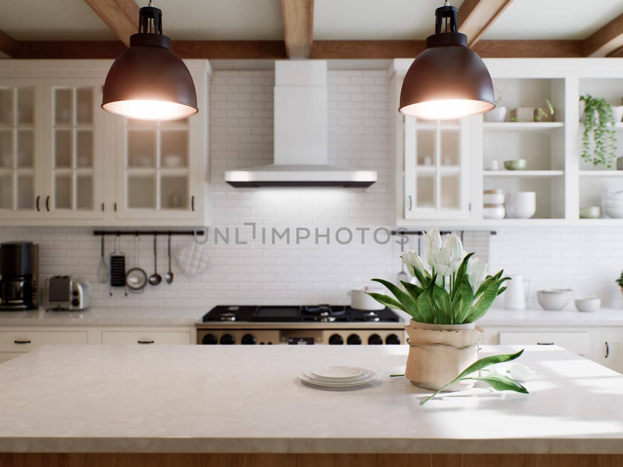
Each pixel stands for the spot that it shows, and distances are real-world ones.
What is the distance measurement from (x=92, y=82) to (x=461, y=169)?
2.79m

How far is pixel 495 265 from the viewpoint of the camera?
13.7ft

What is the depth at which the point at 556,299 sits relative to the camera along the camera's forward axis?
3.81 meters

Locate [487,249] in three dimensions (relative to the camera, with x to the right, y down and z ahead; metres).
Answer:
(1.42, 0.13, 4.18)

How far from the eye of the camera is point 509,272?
13.7 ft

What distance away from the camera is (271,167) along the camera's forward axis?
367cm

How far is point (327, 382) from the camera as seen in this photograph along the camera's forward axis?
1.73 m

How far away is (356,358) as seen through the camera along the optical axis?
2.19 metres

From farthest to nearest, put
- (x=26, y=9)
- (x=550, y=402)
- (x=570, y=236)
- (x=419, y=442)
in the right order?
(x=570, y=236)
(x=26, y=9)
(x=550, y=402)
(x=419, y=442)

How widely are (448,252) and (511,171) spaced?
8.10 ft

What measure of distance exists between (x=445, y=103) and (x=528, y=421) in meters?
1.22

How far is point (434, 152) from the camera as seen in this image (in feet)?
12.5

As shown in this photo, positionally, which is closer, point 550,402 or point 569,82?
point 550,402

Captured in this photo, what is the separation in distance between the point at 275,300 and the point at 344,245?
715 millimetres

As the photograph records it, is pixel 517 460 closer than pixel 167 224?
Yes

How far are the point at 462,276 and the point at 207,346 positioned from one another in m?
1.24

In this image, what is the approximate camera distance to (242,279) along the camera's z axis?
13.7 ft

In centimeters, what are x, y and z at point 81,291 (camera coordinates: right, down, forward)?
(-171, 43, 378)

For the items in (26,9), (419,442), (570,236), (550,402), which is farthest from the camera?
(570,236)

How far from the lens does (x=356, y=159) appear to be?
165 inches

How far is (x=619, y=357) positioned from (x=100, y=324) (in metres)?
3.52

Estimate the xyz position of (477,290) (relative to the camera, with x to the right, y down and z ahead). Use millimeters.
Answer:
(558, 192, 1740)
